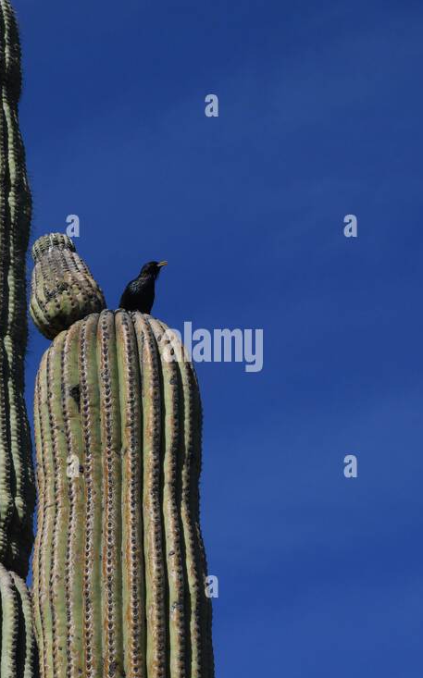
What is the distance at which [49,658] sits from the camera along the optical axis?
12156mm

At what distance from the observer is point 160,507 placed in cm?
1233

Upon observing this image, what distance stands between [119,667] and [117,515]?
0.91 meters

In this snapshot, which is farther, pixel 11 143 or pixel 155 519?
pixel 11 143

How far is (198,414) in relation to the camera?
12876mm

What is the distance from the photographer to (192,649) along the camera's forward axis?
12025 mm

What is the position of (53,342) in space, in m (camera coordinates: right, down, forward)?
(-0.97, 0.02, 13.19)

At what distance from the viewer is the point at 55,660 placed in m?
12.1

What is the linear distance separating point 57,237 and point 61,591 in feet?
10.8

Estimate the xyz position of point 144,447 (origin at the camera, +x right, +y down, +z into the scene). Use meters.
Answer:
(-0.39, 0.63, 12.50)

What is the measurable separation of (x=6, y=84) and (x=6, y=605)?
4.12 metres

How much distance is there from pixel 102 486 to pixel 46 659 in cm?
103

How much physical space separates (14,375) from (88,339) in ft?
3.07

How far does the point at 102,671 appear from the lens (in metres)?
11.9

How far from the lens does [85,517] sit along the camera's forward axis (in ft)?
40.3

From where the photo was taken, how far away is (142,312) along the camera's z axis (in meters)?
14.0

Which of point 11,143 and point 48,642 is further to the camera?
point 11,143

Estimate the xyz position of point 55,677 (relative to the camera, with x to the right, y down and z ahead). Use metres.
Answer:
(-0.87, 1.89, 12.03)

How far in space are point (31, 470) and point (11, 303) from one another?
117cm

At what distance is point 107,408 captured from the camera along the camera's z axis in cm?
1252

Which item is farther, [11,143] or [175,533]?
[11,143]
